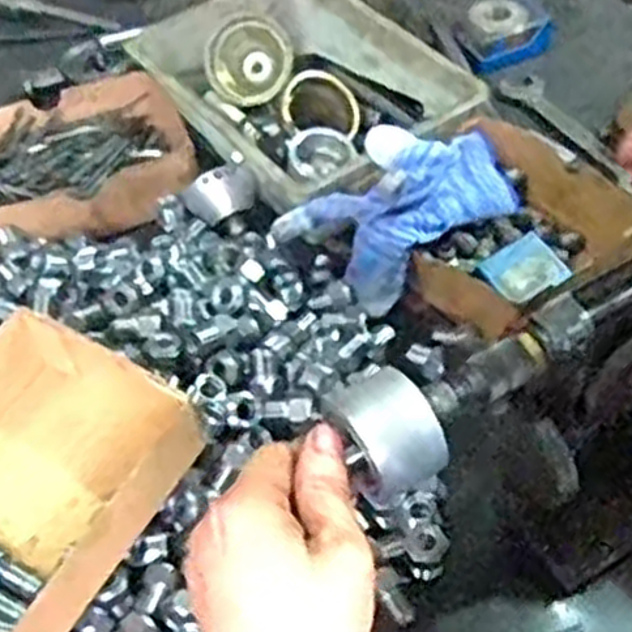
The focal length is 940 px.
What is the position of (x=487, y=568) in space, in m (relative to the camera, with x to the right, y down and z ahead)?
(0.092, 0.135, 0.488)

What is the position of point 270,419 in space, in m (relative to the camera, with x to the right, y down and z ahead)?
(-0.026, 0.060, 0.538)

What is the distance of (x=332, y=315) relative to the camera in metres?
0.616

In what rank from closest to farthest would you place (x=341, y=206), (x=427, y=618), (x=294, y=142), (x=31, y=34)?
(x=427, y=618)
(x=341, y=206)
(x=294, y=142)
(x=31, y=34)

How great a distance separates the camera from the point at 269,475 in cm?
34.2

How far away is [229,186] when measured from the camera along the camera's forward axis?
0.700 m

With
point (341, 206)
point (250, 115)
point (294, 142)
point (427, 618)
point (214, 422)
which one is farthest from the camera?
point (250, 115)

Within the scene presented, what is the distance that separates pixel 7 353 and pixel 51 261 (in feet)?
0.493

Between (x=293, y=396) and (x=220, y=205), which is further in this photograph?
(x=220, y=205)

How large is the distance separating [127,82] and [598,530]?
1.692 feet

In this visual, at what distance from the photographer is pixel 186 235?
0.696 meters

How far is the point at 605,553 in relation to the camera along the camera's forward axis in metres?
0.491

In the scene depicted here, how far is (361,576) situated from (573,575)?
0.711ft

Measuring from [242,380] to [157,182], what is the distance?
0.694 ft

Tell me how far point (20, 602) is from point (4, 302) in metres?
0.241

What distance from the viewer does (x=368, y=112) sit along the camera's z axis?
73.1 centimetres

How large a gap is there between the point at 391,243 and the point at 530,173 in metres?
0.131

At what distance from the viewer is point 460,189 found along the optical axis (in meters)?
0.652

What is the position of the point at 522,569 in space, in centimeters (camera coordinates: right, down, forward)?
(11.1, 13.6, 48.9)

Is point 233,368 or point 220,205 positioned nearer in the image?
point 233,368

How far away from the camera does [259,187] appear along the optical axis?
0.716m

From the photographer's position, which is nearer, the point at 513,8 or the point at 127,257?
the point at 127,257

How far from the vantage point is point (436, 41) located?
0.856m
